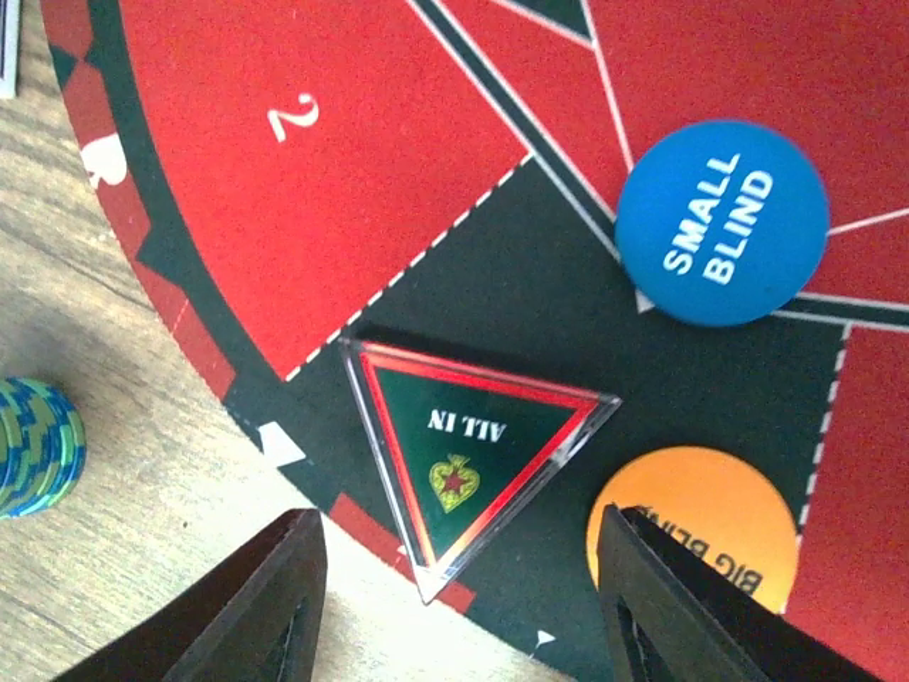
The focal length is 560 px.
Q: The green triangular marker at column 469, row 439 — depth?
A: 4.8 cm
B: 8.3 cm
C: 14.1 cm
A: C: 14.1 cm
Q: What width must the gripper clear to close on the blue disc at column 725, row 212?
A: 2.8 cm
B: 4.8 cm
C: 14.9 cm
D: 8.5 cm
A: B: 4.8 cm
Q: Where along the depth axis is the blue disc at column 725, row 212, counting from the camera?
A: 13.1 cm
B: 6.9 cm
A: A: 13.1 cm
